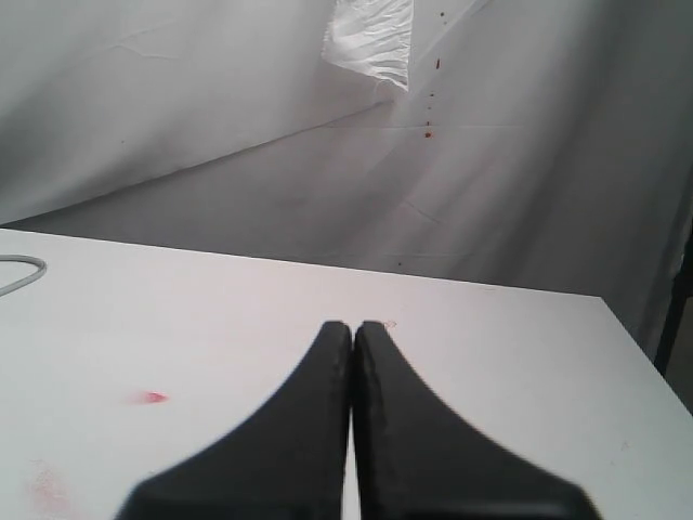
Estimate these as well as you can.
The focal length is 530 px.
**farther from camera: point column 199, row 119 than point column 368, row 410? (Y/N)**
Y

**Checking: how far is point column 330, row 252 from my camera right now?**
97.9 cm

**i need the depth for point column 390, row 96**
85.9 cm

